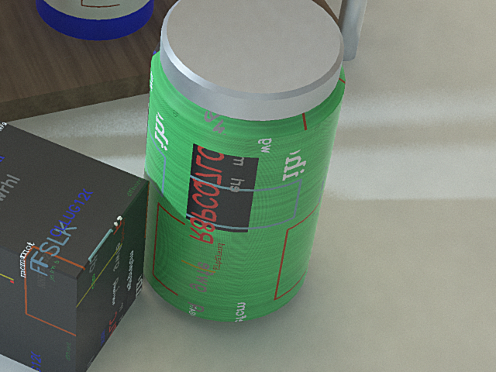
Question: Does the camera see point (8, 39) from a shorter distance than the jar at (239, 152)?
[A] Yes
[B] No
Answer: B

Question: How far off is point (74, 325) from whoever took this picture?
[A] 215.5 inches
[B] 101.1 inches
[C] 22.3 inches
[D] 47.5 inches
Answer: C

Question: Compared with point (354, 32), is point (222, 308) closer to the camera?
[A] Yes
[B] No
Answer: A

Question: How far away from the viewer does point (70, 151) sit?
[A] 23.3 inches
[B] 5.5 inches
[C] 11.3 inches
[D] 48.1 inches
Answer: A

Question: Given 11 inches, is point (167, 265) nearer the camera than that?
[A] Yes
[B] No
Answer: B

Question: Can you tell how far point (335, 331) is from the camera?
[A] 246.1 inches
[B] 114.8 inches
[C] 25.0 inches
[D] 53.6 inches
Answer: C

